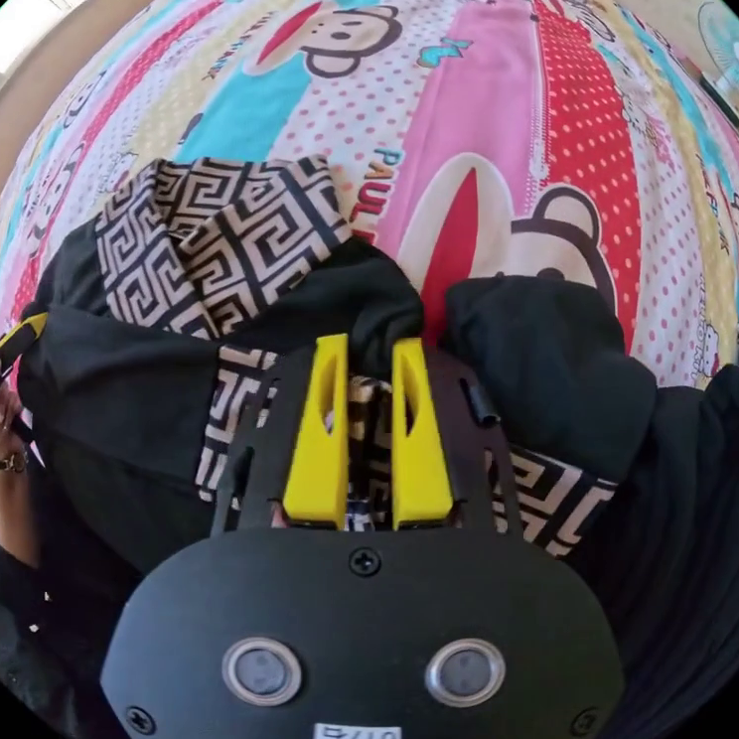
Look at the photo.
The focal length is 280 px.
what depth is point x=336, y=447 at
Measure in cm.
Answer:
In this image, the depth of point x=336, y=447 is roughly 7.5 cm.
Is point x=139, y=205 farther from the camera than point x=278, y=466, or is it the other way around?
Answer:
Comparing how far point x=139, y=205 and point x=278, y=466 are from the camera, the farther is point x=139, y=205.
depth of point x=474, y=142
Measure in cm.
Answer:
In camera coordinates, point x=474, y=142 has a depth of 15.2 cm.
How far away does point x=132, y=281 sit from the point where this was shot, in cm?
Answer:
The distance from the camera to point x=132, y=281 is 15.6 cm.
